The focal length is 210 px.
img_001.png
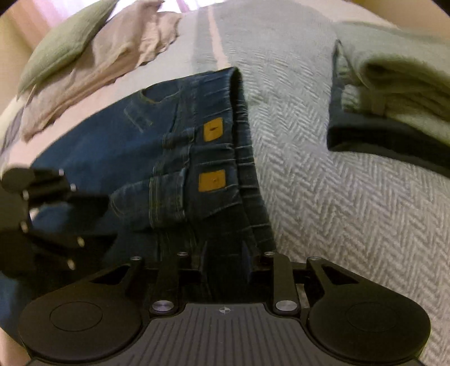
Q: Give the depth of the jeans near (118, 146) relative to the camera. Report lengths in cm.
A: 26 cm
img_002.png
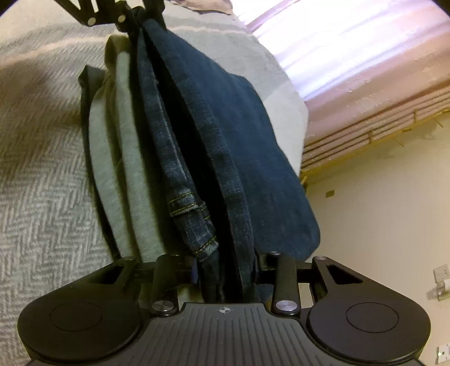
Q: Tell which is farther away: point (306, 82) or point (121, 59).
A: Point (306, 82)
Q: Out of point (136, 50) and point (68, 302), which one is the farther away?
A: Point (136, 50)
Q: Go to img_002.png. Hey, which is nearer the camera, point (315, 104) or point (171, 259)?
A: Point (171, 259)
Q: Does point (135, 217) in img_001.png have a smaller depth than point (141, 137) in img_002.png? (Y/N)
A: N
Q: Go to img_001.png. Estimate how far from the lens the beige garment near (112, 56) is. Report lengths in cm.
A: 44 cm
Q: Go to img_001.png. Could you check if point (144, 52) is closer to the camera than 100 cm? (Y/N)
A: Y
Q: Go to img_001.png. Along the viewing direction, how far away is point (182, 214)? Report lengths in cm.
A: 17 cm
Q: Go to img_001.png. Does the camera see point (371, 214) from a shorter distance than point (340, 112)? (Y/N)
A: Y
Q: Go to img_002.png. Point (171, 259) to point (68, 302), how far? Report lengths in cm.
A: 5 cm
